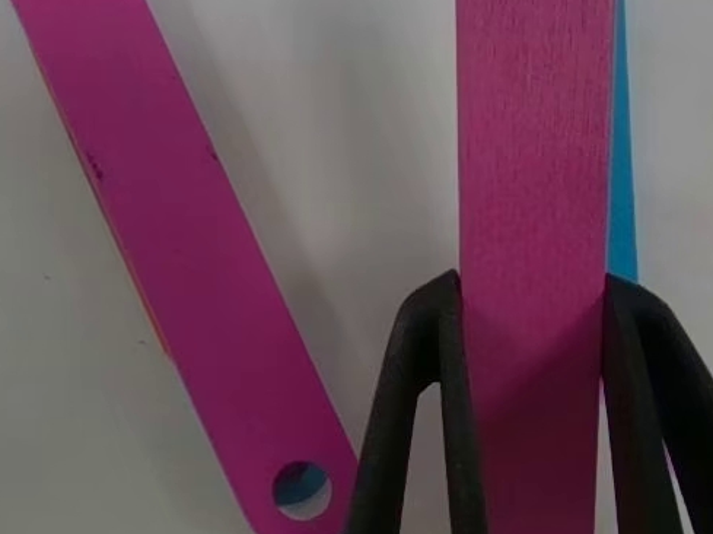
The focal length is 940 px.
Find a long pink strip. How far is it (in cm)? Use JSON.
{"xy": [537, 123], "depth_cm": 10.5}
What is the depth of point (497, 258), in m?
0.11
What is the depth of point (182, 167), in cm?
15.3
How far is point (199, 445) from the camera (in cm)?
15.5
